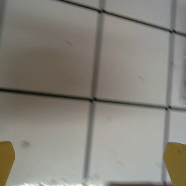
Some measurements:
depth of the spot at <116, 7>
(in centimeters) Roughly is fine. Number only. 18
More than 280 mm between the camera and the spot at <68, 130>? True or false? false
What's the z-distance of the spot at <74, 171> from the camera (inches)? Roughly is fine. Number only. 6
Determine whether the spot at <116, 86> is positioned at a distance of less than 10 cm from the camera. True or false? false
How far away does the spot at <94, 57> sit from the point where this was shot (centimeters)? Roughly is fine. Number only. 17
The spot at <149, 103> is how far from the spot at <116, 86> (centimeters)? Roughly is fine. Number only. 5
